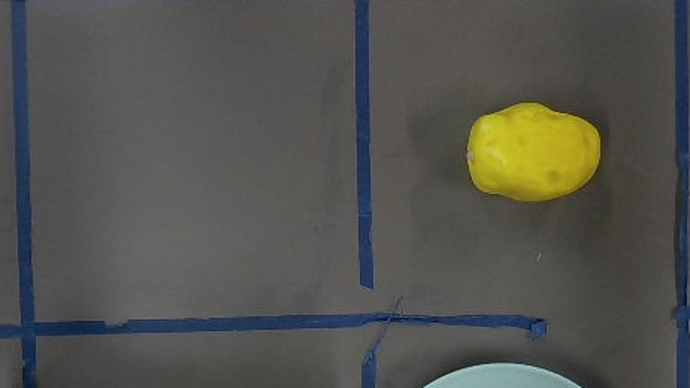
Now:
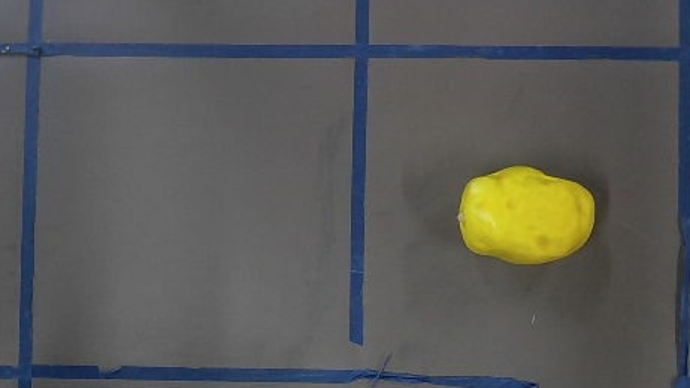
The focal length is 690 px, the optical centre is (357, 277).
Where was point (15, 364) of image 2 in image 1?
[17, 323]
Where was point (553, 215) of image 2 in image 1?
[563, 150]
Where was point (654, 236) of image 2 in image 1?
[654, 171]
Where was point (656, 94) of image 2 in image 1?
[653, 30]
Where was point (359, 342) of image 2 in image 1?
[369, 285]
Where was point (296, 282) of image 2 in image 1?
[304, 228]
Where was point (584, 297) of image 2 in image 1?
[588, 233]
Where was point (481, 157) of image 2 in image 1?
[484, 96]
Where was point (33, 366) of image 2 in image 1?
[36, 324]
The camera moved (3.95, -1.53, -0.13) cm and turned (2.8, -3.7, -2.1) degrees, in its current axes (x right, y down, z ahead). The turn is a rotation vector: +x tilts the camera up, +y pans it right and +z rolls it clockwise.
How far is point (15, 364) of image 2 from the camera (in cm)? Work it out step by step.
In image 1: (17, 323)
Lens distortion: small
With the camera's turn undone = (17, 323) rotated by (-2.8, 3.7, 2.1) degrees = (68, 344)
Disparity in x = 68 - 15 = 53 px
Pixels from centre = 68 - 357 = -289 px
Depth = (focal length × move right - pixels from centre × move ahead) / disparity = (690 × 3.95 - (-289) × (-0.13)) / 53 = (2725.5 - 37.57) / 53 = 2687.93 / 53 = 50.7 cm
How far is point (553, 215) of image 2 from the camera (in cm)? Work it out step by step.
In image 1: (563, 150)
Lens distortion: small
With the camera's turn undone = (563, 150) rotated by (-2.8, 3.7, 2.1) degrees = (615, 191)
Disparity in x = 615 - 553 = 62 px
Pixels from centre = 615 - 357 = 258 px
Depth = (focal length × move right - pixels from centre × move ahead) / disparity = (690 × 3.95 - 258 × (-0.13)) / 62 = (2725.5 - (-33.54)) / 62 = 2759.04 / 62 = 44.5 cm
